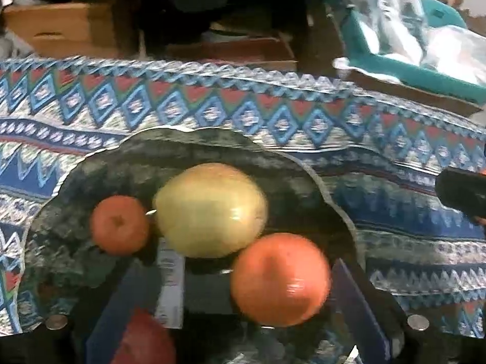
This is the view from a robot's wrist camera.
**If the yellow-green pear at pixel (x=210, y=210) and the small orange fruit at pixel (x=119, y=224) got mixed up and traded places, where would the yellow-green pear at pixel (x=210, y=210) sit relative to the small orange fruit at pixel (x=119, y=224) afterward, right or left?**
left

**If a cloth is pulled across the picture starting from the right edge, which gets covered first: the yellow-green pear at pixel (x=210, y=210) or the red apple at pixel (x=136, y=360)?**
the yellow-green pear

**If I push the red apple at pixel (x=136, y=360) from its left side, will it move toward the centre or away from the centre of the photo?**
toward the centre

